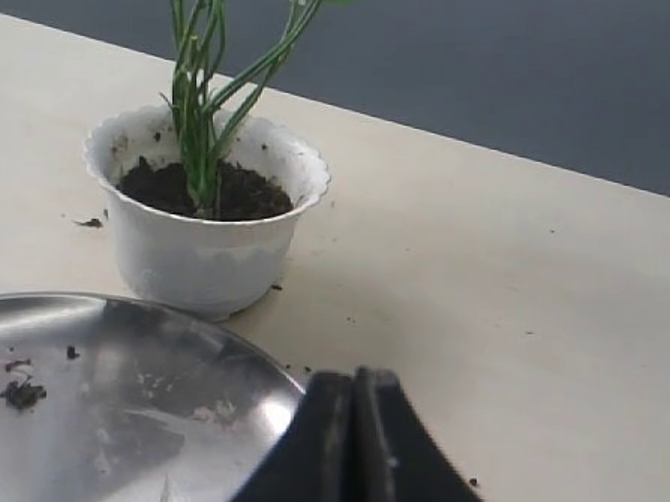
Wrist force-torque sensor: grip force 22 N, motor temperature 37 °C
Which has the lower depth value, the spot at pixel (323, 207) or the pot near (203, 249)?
The pot near (203, 249).
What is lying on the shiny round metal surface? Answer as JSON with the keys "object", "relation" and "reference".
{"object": "bits of dark soil", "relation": "on", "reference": "metal dish"}
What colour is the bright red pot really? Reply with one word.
White
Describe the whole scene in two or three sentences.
A green-stemmed plant grows in a white pot with a wavy rim, standing on a pale surface. A shiny metal dish with bits of dark soil on it is in the lower left, and more crumbs are scattered around. The dark gripper shows at the bottom, and the background is plain grey.
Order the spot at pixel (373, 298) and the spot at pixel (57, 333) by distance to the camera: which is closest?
The spot at pixel (57, 333).
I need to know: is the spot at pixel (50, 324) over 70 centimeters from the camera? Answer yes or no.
No.
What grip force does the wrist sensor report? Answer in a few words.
22 N
